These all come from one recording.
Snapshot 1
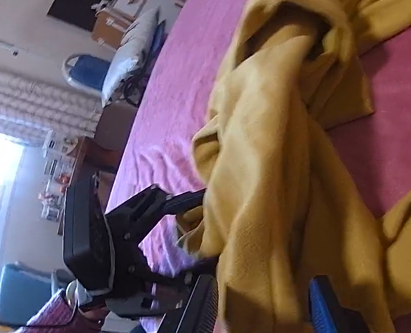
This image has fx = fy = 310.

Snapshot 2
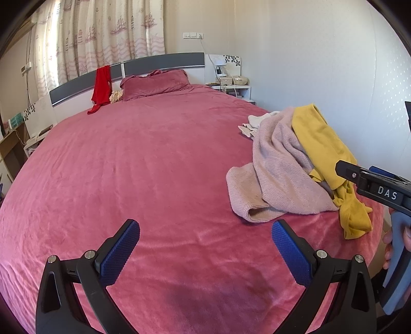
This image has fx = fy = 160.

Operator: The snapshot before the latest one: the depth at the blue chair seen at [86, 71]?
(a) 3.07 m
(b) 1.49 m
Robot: b
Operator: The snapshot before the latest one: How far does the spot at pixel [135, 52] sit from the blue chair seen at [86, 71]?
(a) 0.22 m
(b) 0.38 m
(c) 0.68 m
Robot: b
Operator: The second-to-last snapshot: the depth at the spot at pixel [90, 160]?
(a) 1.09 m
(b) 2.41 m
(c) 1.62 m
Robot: c
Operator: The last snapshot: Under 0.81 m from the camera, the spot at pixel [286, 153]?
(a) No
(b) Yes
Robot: b
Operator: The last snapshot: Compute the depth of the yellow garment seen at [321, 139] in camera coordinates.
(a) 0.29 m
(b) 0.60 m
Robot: a
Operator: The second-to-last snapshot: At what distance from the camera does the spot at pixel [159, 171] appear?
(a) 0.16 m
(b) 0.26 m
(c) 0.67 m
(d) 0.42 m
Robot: d
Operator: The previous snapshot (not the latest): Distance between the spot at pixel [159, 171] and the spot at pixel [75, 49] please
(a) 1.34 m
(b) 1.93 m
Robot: b
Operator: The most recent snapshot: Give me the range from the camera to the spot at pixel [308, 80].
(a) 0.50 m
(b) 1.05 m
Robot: b
